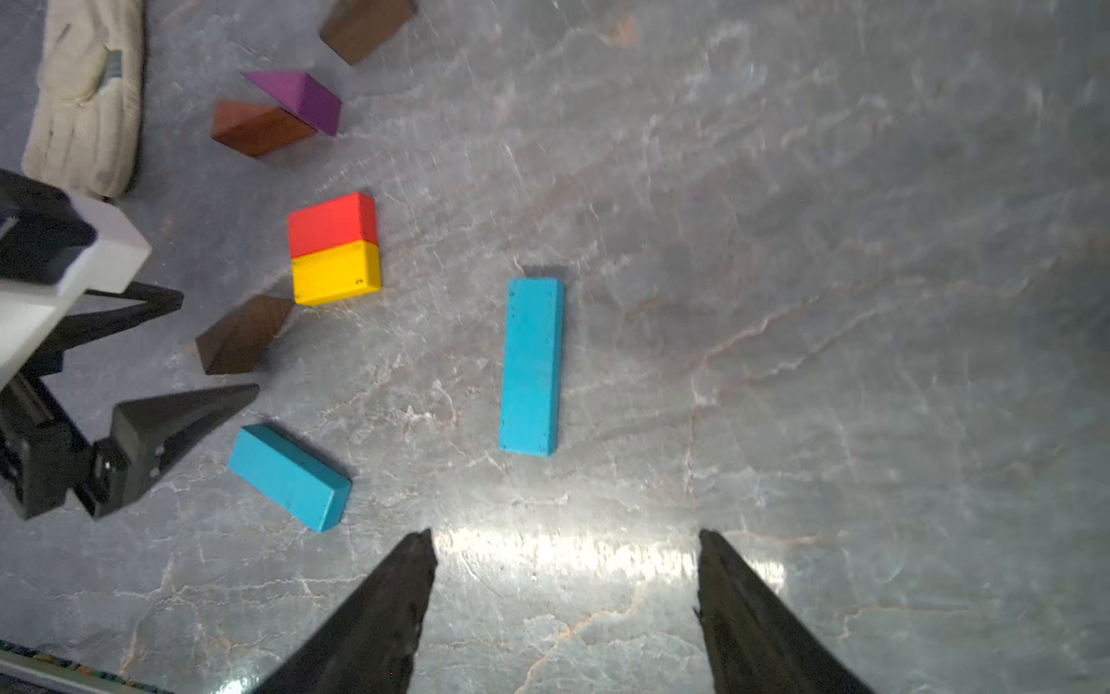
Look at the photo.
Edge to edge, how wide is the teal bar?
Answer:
3.2 cm
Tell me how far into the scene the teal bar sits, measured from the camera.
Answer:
21.3 cm
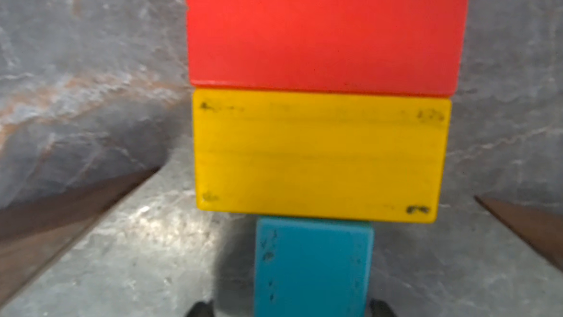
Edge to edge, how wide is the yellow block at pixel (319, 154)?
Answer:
2.8 cm
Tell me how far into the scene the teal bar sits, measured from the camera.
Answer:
8.4 cm
